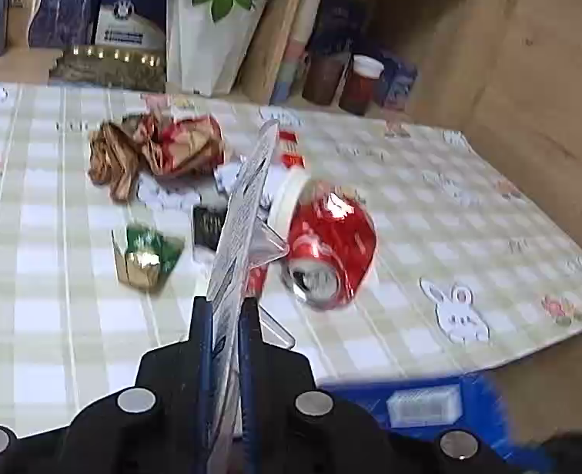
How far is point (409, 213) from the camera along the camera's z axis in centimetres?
63.5

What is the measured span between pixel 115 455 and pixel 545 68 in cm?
104.6

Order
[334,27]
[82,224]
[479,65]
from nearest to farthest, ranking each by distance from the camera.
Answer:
[82,224]
[479,65]
[334,27]

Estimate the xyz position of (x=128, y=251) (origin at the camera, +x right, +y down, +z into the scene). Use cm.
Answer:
(-13.1, 1.3, 36.9)

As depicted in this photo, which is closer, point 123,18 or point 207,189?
point 207,189

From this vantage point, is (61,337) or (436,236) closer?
(61,337)

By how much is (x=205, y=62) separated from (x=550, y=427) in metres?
1.00

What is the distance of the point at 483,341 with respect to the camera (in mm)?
464

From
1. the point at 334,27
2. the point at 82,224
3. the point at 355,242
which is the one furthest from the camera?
the point at 334,27

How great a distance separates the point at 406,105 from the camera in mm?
1078

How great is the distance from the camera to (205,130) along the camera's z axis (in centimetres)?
50.8

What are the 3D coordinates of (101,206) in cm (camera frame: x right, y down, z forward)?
(-18.6, -2.8, 44.0)

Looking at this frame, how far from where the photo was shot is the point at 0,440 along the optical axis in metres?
0.06

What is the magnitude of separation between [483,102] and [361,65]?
32.4 cm

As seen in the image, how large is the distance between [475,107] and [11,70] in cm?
98.7

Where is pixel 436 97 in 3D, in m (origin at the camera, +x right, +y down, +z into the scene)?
(0.333, -0.301, 0.996)

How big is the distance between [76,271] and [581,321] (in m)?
0.61

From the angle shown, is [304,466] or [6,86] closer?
[304,466]

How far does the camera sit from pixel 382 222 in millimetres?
594

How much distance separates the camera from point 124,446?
0.07 meters

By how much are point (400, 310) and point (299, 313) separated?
0.371 feet

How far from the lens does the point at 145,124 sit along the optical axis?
0.48m

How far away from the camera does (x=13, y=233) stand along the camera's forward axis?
368 millimetres
